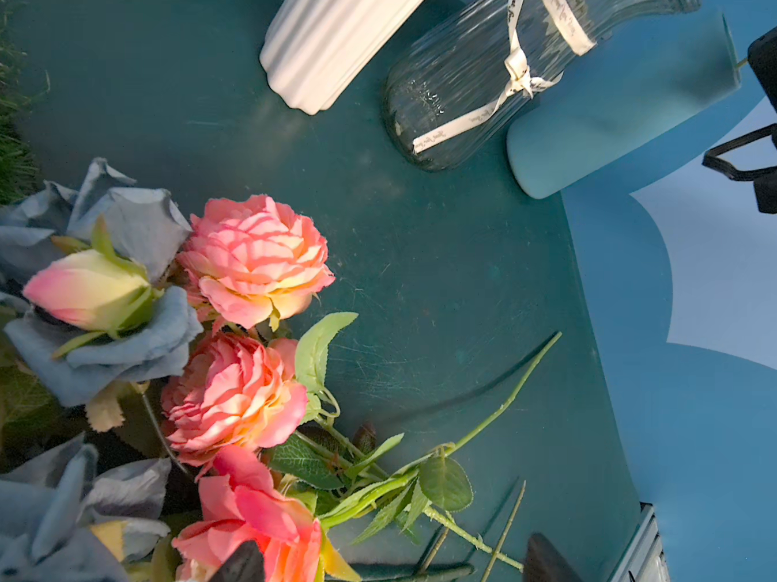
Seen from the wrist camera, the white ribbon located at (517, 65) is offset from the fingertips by 8cm to the right.
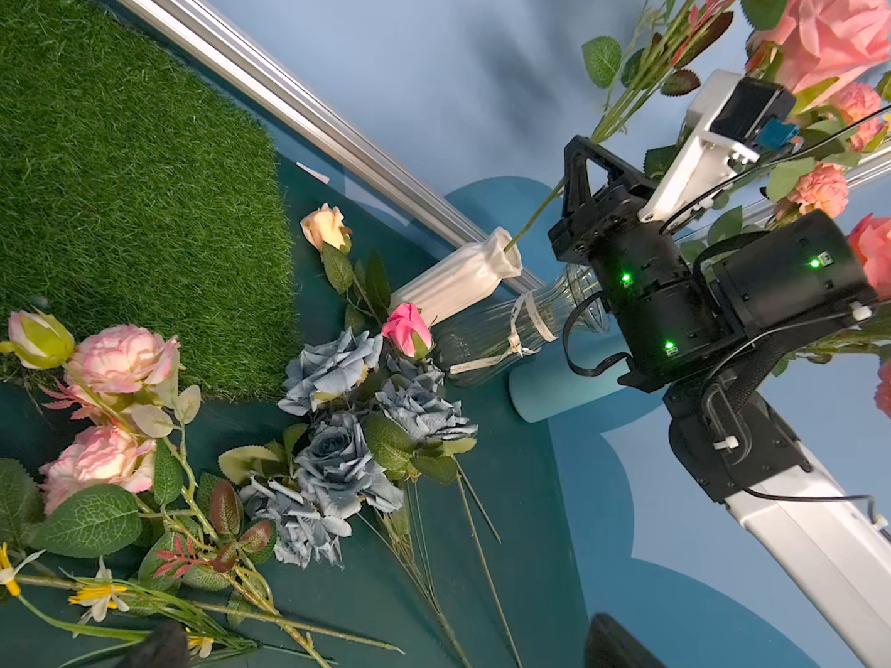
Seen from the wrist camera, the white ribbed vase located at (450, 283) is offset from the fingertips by 7cm to the right.
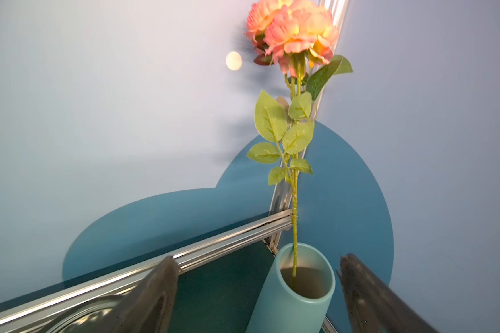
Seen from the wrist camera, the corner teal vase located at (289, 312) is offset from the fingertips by 4cm to the right.
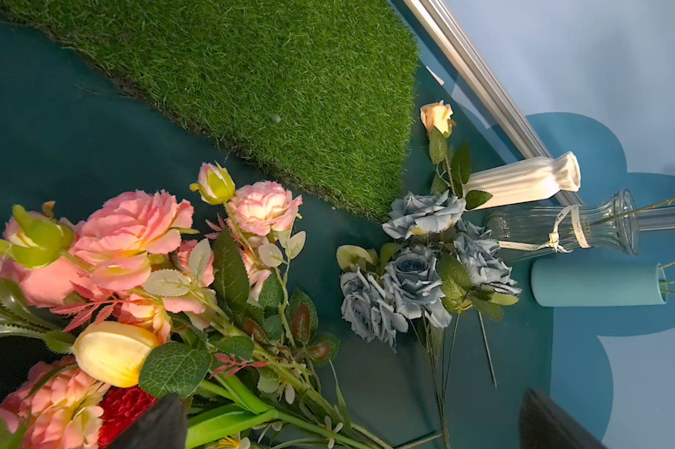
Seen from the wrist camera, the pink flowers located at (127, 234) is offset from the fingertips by 13cm to the left.
